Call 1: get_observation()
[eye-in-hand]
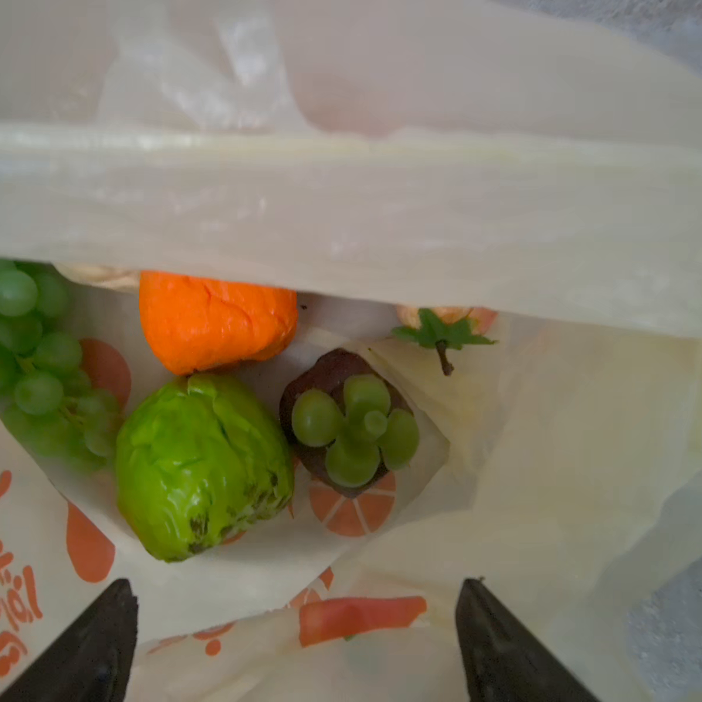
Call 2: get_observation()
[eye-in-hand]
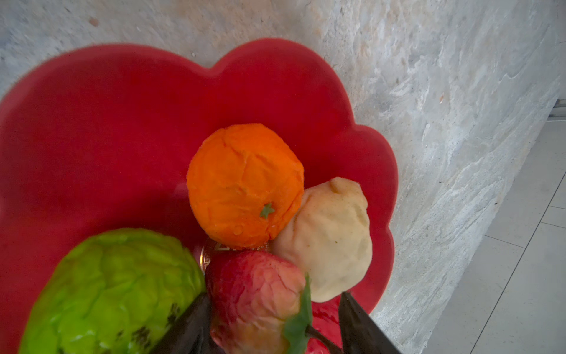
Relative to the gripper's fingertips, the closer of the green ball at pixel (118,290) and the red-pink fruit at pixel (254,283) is the red-pink fruit.
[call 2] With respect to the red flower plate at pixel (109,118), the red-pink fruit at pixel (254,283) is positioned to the right in the frame.
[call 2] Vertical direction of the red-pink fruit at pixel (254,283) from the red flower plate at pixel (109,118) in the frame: down
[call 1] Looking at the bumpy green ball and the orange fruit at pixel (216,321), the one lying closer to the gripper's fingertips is the bumpy green ball.
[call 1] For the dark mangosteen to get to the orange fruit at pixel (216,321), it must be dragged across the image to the left.
